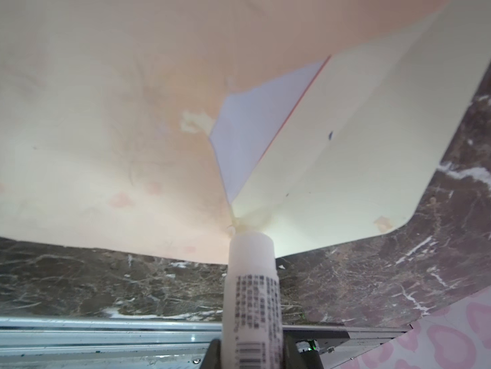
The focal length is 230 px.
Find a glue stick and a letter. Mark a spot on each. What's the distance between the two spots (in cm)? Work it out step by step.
Glue stick: at (253, 289), depth ~ 9.3 cm
Letter: at (249, 133), depth ~ 8.8 cm
Gap in the image plane ~ 5.9 cm
Depth gap = 9.3 - 8.8 = 0.5 cm
Total distance = sqrt(gap in the image plane**2 + depth gap**2) = sqrt(5.9**2 + 0.5**2) = 5.9 cm
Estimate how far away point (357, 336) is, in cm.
38.8
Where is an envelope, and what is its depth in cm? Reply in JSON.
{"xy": [86, 139], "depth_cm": 7.6}
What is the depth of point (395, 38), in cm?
7.6
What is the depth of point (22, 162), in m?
0.077
